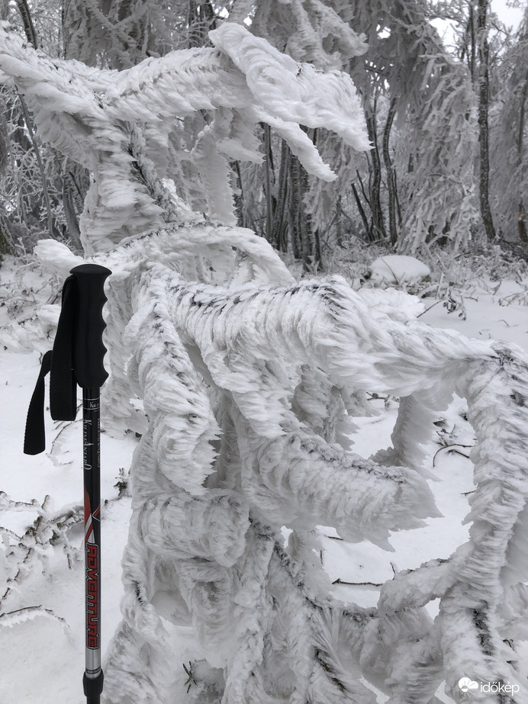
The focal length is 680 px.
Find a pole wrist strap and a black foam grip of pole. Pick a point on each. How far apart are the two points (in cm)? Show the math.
Pole wrist strap: at (57, 377), depth: about 73.8 cm
Black foam grip of pole: at (90, 325), depth: about 74.1 cm
Offset in the image plane: about 6.6 cm
Depth offset = 74.1 - 73.8 = 0.3 cm
Distance = sqrt(offset in the image plane^2 + depth offset^2) = sqrt(6.6^2 + 0.3^2) = 6.6 cm
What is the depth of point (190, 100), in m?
0.84
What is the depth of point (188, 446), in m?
0.66
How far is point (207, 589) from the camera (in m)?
0.82
